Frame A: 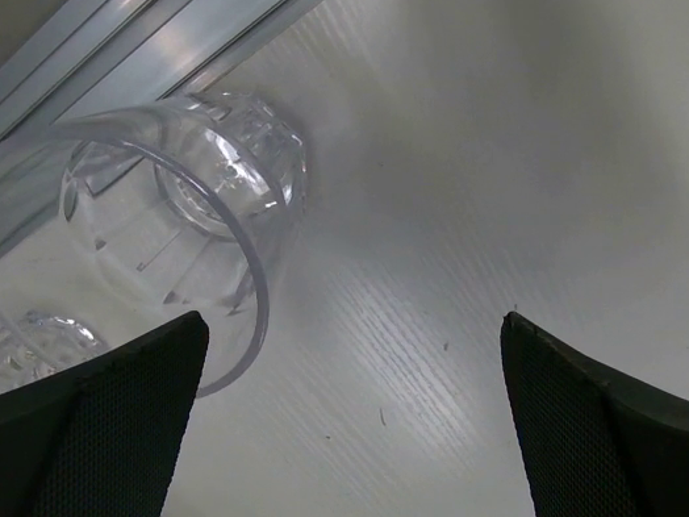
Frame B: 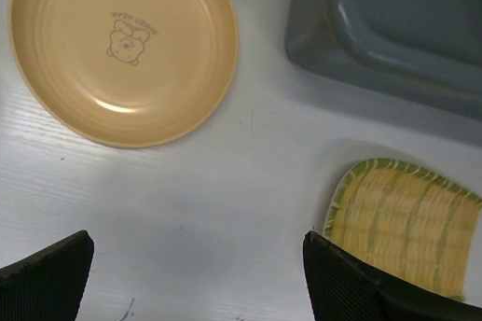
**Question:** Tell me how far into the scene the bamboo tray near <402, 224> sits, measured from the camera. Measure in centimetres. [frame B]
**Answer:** 42.8

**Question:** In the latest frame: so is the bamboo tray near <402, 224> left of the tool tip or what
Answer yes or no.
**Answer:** no

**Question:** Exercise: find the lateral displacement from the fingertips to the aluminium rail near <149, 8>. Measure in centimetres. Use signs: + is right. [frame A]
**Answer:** -7.6

